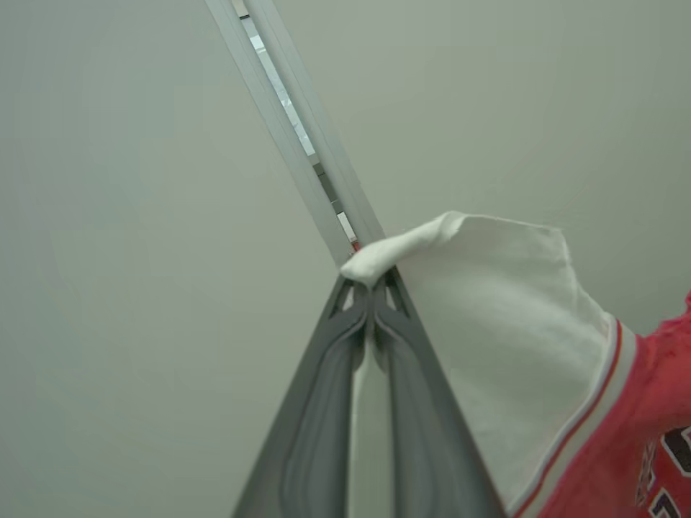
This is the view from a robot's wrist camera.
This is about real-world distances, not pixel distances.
As the crow flies, the spot at pixel x=93, y=198 to the spot at pixel x=533, y=87 is 64.7 centimeters.
From the viewpoint of this photo, the spot at pixel x=127, y=432 is 42.3 centimeters away.
Taking the spot at pixel x=42, y=270 as the reference, the spot at pixel x=637, y=242 is farther away by 17.0 centimeters.
The depth of the spot at pixel x=292, y=142 is 46.4 centimeters.
Looking at the spot at pixel x=533, y=87 and the spot at pixel x=26, y=395, the one further back is the spot at pixel x=533, y=87.
Along the camera's viewing axis, the spot at pixel x=93, y=198 is 41.7 centimeters out.
From the spot at pixel x=42, y=270 to the spot at pixel x=292, y=142 it is 33.2 centimeters.
